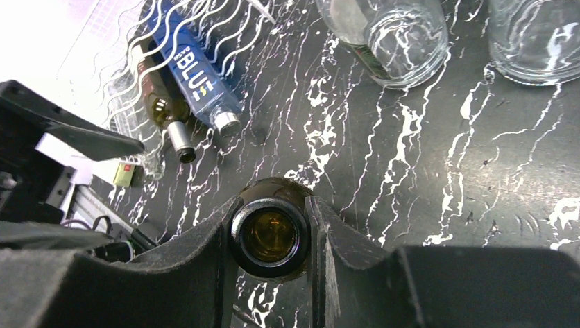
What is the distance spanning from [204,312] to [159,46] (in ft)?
1.587

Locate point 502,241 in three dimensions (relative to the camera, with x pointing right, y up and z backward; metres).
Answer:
(0.197, -0.072, -0.274)

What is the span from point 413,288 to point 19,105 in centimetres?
33.3

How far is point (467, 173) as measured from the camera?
29.9 cm

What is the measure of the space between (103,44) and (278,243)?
69.0 cm

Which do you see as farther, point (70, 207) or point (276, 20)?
point (70, 207)

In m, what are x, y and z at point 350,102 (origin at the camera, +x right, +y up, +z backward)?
(0.077, 0.078, -0.384)

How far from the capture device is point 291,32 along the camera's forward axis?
0.456m

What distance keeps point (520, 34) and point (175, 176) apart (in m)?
0.528

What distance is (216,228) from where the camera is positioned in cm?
9.7

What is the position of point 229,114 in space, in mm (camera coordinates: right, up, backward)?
(-87, 72, -436)

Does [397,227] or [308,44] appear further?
[308,44]

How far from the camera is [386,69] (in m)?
0.298

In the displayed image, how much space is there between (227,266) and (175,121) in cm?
44.4

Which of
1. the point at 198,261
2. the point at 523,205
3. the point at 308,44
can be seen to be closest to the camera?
the point at 198,261

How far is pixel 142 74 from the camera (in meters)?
0.520

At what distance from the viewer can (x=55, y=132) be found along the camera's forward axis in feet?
0.912

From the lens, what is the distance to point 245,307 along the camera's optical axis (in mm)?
426

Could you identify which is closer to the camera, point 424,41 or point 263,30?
point 424,41

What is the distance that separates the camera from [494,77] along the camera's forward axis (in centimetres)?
29.9

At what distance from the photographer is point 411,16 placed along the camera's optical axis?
0.241m

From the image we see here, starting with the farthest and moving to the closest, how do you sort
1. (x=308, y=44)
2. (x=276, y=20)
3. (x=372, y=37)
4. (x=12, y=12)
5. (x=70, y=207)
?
(x=70, y=207) > (x=12, y=12) > (x=276, y=20) > (x=308, y=44) > (x=372, y=37)
